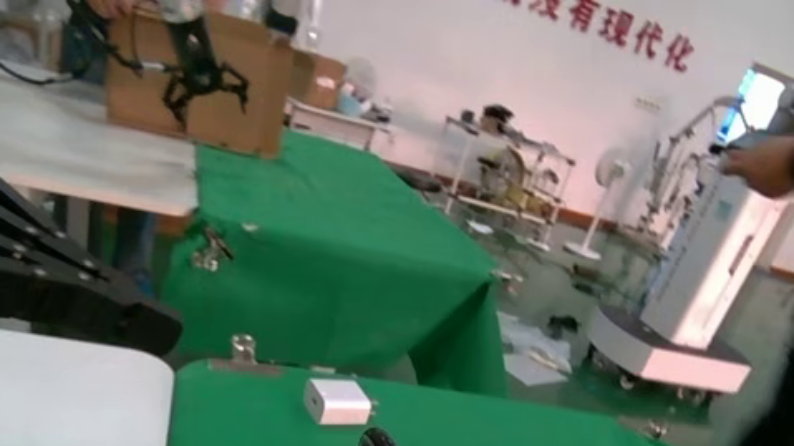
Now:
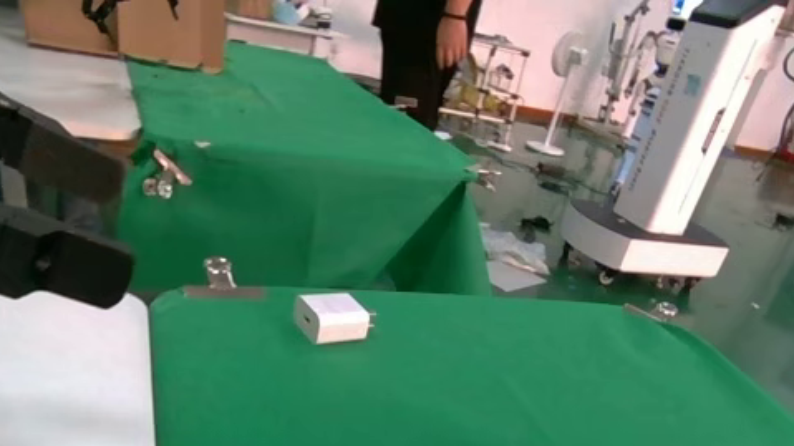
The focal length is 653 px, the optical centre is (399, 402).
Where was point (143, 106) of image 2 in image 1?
[202, 187]
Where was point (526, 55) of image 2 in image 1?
[572, 163]
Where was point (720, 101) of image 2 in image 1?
[749, 228]
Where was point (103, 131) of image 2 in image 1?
[163, 206]
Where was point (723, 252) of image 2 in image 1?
[745, 370]
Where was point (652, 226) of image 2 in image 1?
[676, 337]
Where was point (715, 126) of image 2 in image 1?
[743, 250]
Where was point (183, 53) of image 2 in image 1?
[243, 141]
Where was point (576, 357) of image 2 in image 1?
out of view
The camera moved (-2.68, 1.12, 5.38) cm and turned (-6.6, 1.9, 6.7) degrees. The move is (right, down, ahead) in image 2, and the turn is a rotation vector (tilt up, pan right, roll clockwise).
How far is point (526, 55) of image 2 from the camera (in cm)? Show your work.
In image 1: (572, 163)
Lens distortion: small
Corrected for the turn = (572, 163) rotated by (6.6, -1.9, -6.7) degrees = (523, 57)
Disparity in x = 523 − 526 = -3 px, too small to triangulate
Estimated depth ≈ 545.5 cm
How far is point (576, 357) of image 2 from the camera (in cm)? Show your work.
In image 1: out of view, so can't triangulate
Estimated depth ≈ 66.1 cm
